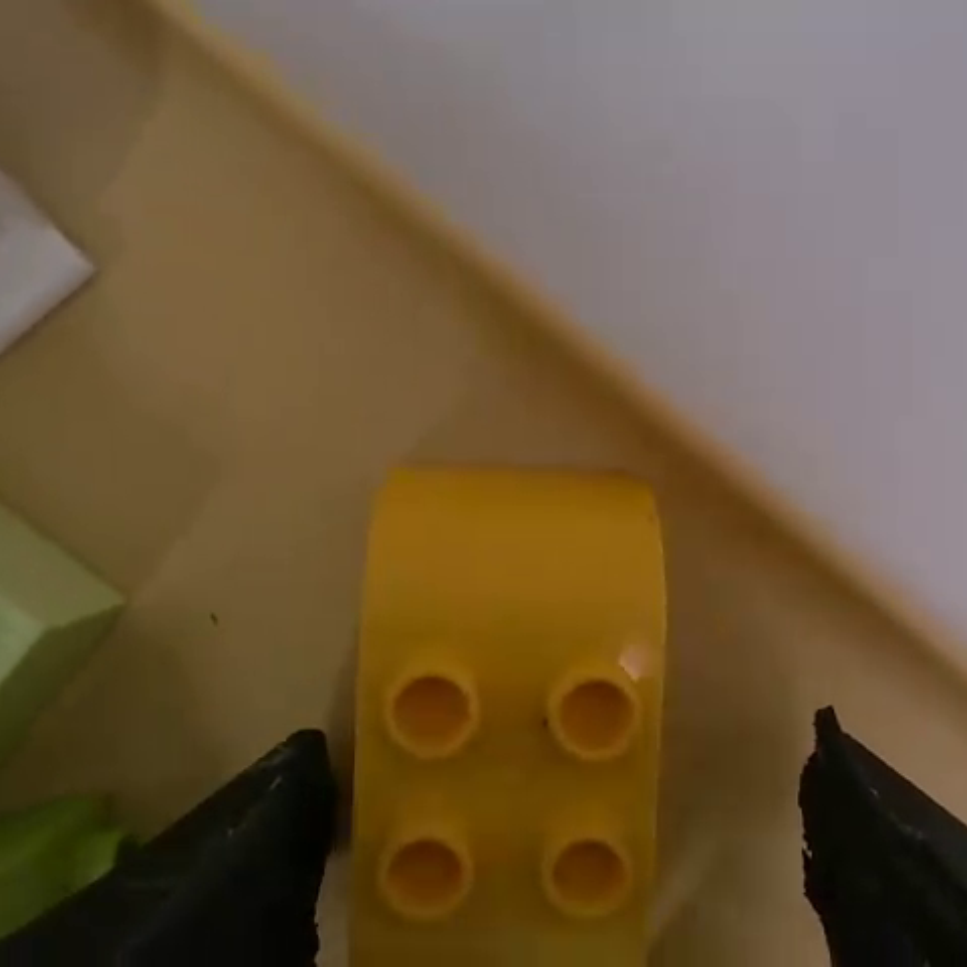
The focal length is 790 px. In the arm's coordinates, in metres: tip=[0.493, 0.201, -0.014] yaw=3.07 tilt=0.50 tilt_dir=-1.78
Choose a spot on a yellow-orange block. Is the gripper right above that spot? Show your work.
Yellow-orange block: pixel (508, 607)
Spot straight below the gripper: (565, 776)
Gap right in the image ≈ -0.008 m
Gap up in the image ≈ 0.023 m
Image right, in the arm's axes = (cos(yaw), sin(yaw)) = (cos(3.07), sin(3.07)) = (-0.997, 0.072)
Image up, in the arm's axes = (-sin(yaw), cos(yaw)) = (-0.072, -0.997)
Move = gap right * image right + gap up * image up = -0.008 * (-0.997, 0.072) + 0.023 * (-0.072, -0.997) = (0.006, -0.024) m
Goal = tip + move = (0.493, 0.201) + (0.006, -0.024) = (0.499, 0.177) m
Length of the move = sqrt(0.006^2 + (-0.024)^2) = 0.025 m
Lined up (within 0.02 m)? 0.025 >= 0.02, so no
